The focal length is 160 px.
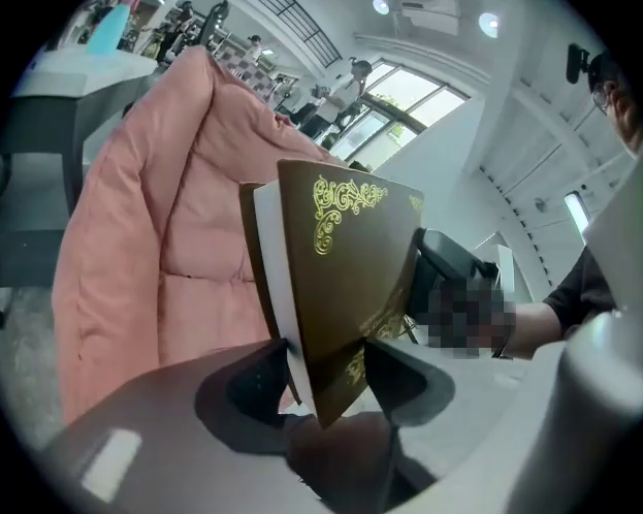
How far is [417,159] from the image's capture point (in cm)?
257.1

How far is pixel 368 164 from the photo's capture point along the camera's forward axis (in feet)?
11.253

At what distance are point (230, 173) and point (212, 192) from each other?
70mm

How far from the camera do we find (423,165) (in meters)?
2.515

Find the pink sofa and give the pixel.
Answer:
(157,233)

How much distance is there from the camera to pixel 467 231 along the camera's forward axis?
2.172 metres

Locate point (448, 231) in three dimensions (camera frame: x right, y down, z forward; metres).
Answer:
(2.343, -0.492, 2.372)

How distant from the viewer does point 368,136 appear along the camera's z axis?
3378mm

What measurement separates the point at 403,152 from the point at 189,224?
12.539 ft

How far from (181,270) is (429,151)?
3942 millimetres

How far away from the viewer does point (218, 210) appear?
14.19 inches

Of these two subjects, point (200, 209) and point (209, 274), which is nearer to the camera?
point (200, 209)

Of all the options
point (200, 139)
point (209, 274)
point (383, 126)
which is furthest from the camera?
point (383, 126)

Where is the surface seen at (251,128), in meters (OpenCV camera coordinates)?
(-0.174, -0.320, 0.305)

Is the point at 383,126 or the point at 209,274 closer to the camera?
the point at 209,274

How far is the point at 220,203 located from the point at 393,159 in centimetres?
364.6

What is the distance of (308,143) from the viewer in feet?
1.423

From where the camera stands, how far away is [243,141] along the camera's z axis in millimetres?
316
